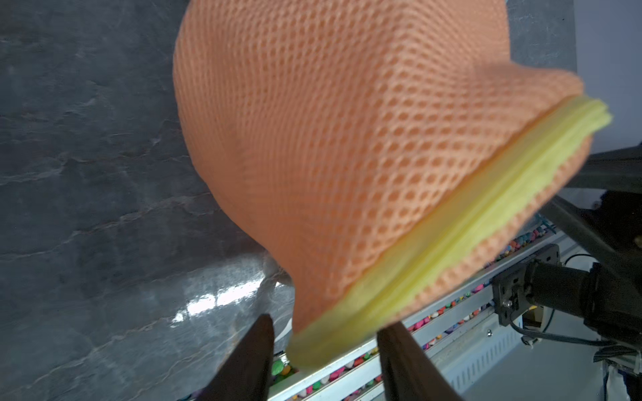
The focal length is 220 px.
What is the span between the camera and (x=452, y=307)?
0.981ft

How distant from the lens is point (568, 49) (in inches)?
17.63

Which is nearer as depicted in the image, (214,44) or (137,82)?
(214,44)

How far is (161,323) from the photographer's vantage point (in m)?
0.157

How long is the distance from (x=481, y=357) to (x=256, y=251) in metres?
0.353

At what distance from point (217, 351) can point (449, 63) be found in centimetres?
21.7

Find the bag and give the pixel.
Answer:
(347, 156)

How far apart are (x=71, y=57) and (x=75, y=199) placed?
8.0cm

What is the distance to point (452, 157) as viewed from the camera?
0.183 feet

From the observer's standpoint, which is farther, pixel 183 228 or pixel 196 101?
pixel 183 228

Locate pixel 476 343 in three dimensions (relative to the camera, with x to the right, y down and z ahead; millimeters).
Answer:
(214, 191, 315)

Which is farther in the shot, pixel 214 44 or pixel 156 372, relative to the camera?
pixel 156 372

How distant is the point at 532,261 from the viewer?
356 millimetres

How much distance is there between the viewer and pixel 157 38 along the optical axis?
15.4cm

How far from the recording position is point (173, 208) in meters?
0.159

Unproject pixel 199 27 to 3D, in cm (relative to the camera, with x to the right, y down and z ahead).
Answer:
(-4.6, -5.9, 8.4)

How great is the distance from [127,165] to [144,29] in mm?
87

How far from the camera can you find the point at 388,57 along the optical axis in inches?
2.23
